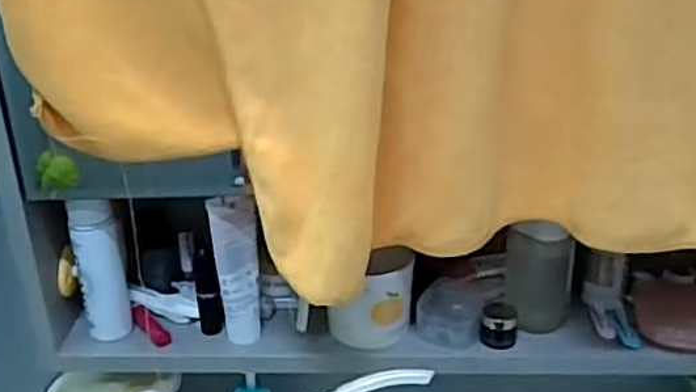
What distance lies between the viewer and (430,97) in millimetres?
504

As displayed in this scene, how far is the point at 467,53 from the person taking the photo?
0.48 meters

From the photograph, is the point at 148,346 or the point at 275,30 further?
the point at 148,346

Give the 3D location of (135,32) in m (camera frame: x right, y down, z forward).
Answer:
(-0.143, -0.110, 0.496)

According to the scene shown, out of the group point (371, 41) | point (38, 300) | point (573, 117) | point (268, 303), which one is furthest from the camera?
point (268, 303)

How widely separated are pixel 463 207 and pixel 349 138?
0.299 feet

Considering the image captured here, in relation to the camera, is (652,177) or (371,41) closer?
(371,41)

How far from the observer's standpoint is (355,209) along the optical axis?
1.639 feet

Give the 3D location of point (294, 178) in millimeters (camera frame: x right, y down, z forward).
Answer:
(-38, -12, 519)

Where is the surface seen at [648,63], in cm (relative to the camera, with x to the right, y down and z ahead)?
(18.8, -8.3, 50.5)

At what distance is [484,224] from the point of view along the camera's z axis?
0.53 m

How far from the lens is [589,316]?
0.66 m

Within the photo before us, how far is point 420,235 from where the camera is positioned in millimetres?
540

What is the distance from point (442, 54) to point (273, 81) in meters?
0.11

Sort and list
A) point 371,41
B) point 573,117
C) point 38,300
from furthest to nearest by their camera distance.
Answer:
point 38,300, point 573,117, point 371,41

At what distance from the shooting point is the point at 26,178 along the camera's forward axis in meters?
0.56

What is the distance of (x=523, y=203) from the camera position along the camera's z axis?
1.772 feet

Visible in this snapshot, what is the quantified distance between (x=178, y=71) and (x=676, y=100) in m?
0.33

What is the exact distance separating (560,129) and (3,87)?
39.4 centimetres

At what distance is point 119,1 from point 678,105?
36.8 centimetres

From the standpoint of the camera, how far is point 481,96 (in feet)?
1.62

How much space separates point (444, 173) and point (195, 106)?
0.18 m

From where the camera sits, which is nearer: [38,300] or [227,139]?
[227,139]
